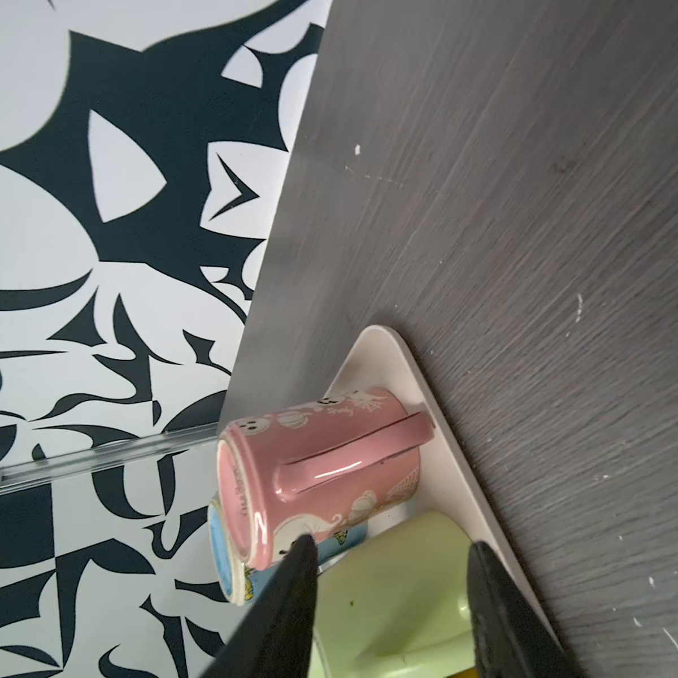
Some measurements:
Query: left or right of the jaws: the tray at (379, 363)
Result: left
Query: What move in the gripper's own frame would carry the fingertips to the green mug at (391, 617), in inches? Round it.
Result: left by 0, down by 5 and forward by 2
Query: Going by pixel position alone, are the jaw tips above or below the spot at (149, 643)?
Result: above
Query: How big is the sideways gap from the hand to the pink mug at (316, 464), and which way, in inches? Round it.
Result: left by 2
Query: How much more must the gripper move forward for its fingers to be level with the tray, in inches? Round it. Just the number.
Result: 8
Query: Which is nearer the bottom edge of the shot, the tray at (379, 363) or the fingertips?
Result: the fingertips
